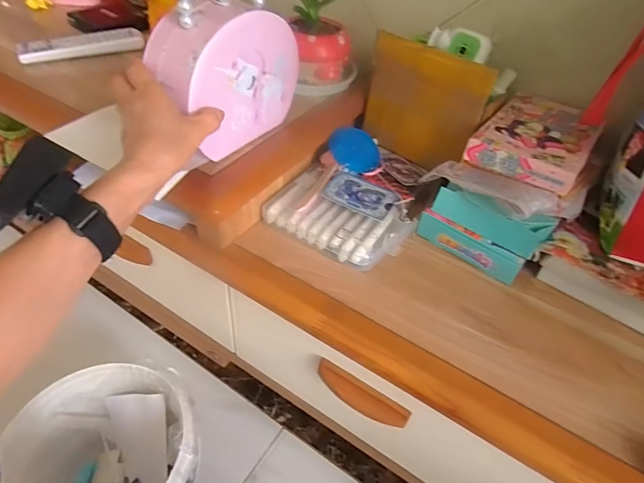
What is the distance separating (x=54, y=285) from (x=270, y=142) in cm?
31.0

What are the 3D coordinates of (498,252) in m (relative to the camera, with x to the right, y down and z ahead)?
(0.215, 0.014, 0.502)

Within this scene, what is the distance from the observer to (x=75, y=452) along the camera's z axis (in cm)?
58.3

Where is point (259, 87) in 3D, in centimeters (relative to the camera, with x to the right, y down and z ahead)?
(-7.3, -18.2, 48.5)

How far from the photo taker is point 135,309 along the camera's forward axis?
81.8 cm

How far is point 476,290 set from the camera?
494 mm

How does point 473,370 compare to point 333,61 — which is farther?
point 333,61

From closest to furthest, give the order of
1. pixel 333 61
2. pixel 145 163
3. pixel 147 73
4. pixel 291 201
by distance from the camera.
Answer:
pixel 145 163 → pixel 147 73 → pixel 291 201 → pixel 333 61

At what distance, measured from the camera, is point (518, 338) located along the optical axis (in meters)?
0.452

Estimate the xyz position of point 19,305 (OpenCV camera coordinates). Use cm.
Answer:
(-20.0, 4.2, 27.2)

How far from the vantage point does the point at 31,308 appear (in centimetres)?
27.9

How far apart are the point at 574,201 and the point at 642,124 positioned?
0.339 ft

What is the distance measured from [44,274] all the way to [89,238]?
1.68 inches

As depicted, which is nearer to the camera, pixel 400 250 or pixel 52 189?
pixel 52 189

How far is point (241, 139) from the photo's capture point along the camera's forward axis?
499 millimetres

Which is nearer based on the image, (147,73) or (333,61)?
(147,73)

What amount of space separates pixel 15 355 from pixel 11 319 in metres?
0.025

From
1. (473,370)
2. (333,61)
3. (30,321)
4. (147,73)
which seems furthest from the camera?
(333,61)

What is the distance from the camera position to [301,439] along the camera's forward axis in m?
0.676

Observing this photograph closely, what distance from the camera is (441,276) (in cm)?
51.0

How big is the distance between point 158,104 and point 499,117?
0.425m

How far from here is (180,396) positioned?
1.672 feet

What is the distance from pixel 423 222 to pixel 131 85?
37.3 centimetres
